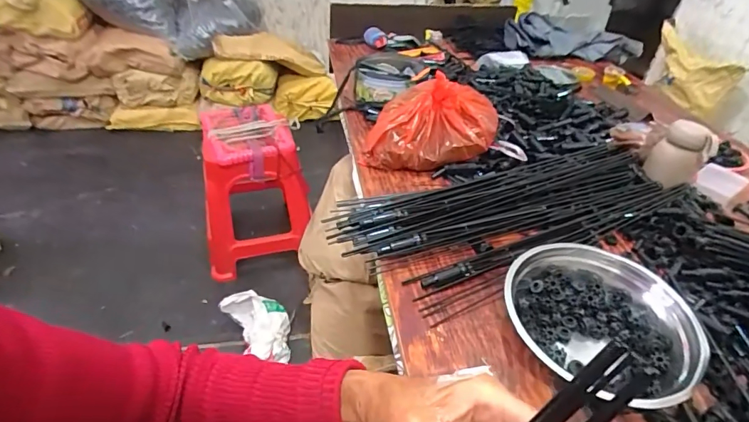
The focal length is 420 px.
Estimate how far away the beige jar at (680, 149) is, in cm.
73.7
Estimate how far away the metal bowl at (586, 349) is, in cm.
52.3
